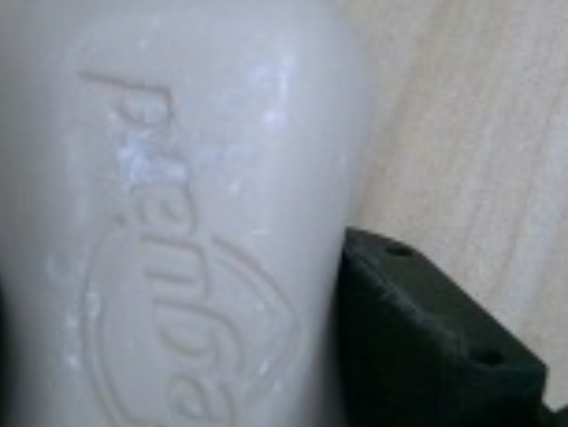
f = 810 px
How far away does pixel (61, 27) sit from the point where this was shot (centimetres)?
7.5 cm.
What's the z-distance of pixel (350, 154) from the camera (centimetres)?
8.7 cm.
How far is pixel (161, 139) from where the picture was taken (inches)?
2.9 in.
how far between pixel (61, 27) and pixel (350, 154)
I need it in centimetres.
3.2 cm.
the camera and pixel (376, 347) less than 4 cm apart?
No.
